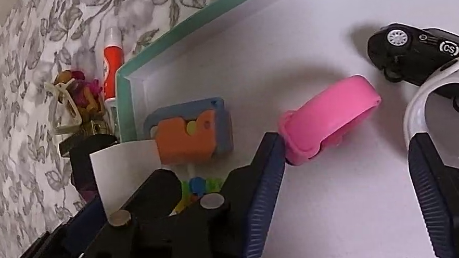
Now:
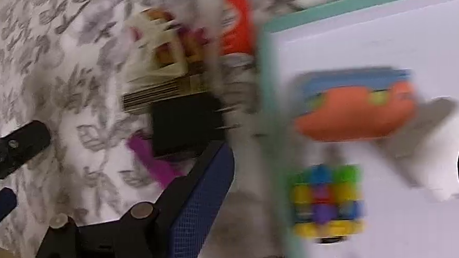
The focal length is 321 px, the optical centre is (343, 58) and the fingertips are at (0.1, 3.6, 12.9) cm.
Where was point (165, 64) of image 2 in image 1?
[74, 116]
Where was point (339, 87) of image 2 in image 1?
[164, 119]
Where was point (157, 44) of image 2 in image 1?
[66, 102]
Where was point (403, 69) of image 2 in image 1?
[212, 94]
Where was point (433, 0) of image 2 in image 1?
[244, 13]
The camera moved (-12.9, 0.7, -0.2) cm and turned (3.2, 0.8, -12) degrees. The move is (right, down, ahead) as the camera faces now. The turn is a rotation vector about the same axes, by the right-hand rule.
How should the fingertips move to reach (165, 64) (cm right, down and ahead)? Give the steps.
Match in image 1: (74, 116)
Lens distortion: too large to triangulate
Depth by eye ~ 20.2 cm
Right of the camera ~ -12.6 cm
Down from the camera ~ 0.4 cm
From the fingertips = (right, down, depth) - fingertips = (-12.6, 0.4, 20.2) - (0.1, 3.6, 12.9) = (-12.7, -3.2, 7.3) cm
Between the fingers? no
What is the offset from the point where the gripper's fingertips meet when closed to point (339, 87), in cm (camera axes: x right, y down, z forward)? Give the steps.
Match in image 1: (164, 119)
Lens distortion: too large to triangulate
Depth by eye ~ 19.0 cm
Right of the camera = (x - centre x) * depth / focal length = (339 - 343) * 19.0 / 321 = -0.2 cm
Down from the camera = (y - centre y) * depth / focal length = (87 - 58) * 19.0 / 321 = 1.7 cm
From the fingertips = (right, down, depth) - fingertips = (-0.2, 1.7, 19.0) - (0.1, 3.6, 12.9) = (-0.3, -1.9, 6.1) cm
Between the fingers? no
